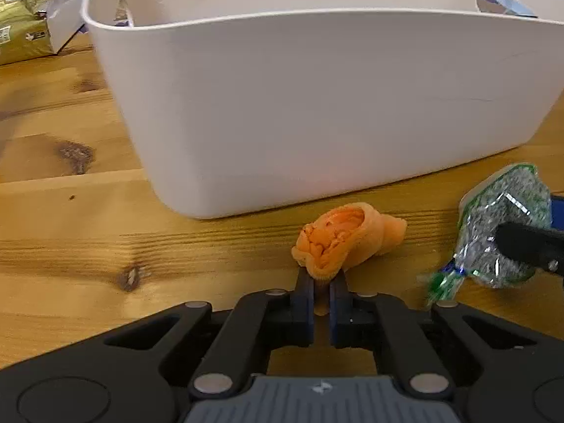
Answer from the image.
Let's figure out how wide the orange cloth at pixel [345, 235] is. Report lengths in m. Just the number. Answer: 0.026
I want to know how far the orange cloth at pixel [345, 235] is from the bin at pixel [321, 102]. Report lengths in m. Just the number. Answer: 0.054
